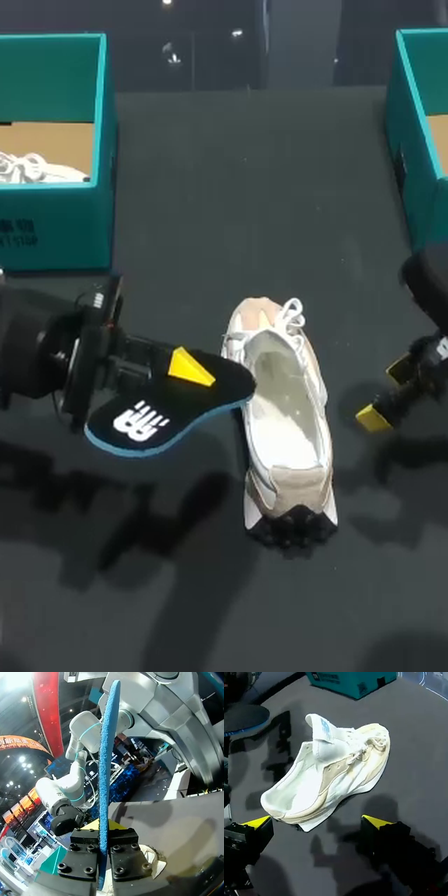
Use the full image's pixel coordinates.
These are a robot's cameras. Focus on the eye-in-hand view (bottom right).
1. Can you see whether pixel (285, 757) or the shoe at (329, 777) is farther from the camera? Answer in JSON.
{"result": "pixel (285, 757)"}
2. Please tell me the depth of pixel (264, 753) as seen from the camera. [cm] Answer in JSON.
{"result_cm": 37.6}
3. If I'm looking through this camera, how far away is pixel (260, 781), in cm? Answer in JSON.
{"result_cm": 33.3}
